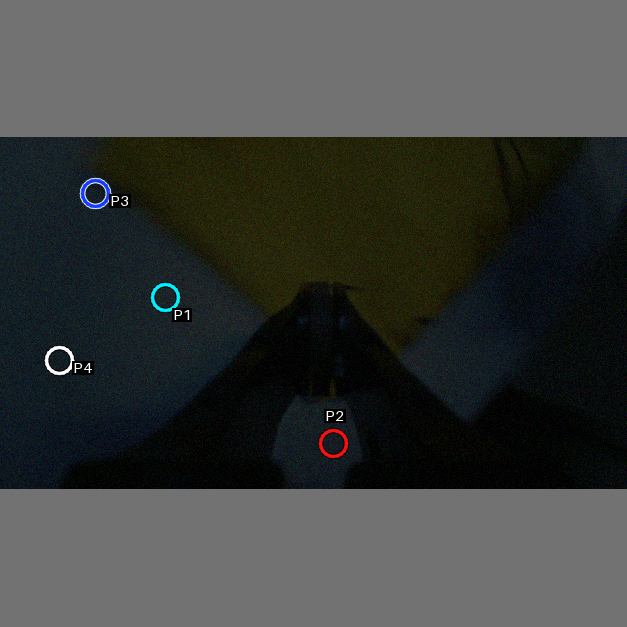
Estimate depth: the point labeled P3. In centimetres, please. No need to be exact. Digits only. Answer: 18
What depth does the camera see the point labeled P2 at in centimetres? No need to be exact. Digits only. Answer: 18
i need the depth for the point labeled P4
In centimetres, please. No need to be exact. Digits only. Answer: 19
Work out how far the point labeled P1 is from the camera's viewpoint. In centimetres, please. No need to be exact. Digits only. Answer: 18
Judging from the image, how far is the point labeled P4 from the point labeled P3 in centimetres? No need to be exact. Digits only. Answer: 12
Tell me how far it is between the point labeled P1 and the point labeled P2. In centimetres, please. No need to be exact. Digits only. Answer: 15
